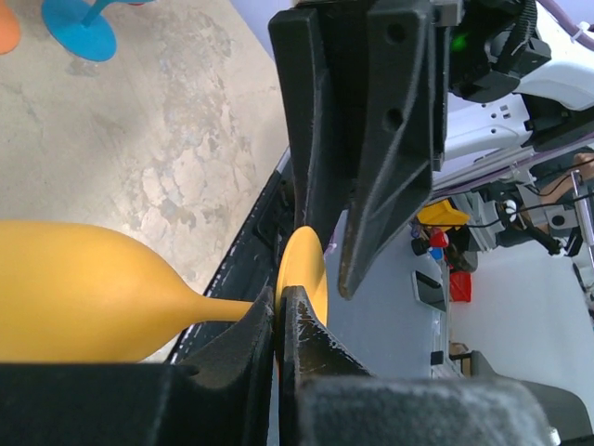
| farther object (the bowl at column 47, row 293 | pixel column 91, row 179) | pixel column 91, row 179 |
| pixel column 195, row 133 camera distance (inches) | 20.0 |
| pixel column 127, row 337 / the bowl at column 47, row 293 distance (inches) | 1.4 |
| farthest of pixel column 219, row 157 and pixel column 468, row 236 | pixel column 468, row 236 |
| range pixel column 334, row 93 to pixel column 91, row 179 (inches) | 11.5 |
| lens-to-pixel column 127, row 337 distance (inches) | 6.6 |
